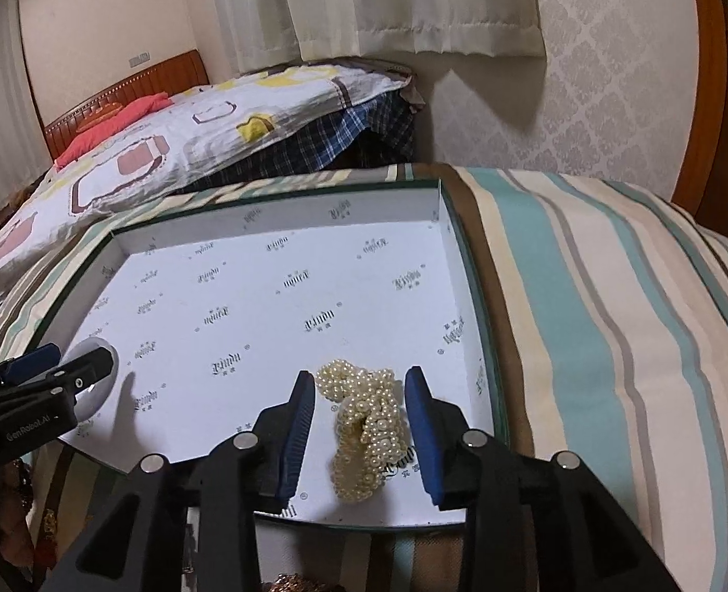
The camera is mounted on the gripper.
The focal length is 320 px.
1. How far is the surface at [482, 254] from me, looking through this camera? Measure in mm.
203 millimeters
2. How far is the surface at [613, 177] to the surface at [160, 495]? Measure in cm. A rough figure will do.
79 centimeters
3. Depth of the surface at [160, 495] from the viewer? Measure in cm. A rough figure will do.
5 centimeters
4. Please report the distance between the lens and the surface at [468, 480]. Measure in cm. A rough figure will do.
6 centimeters
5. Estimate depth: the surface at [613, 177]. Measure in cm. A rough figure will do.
49 centimeters
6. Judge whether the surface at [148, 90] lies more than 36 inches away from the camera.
Yes
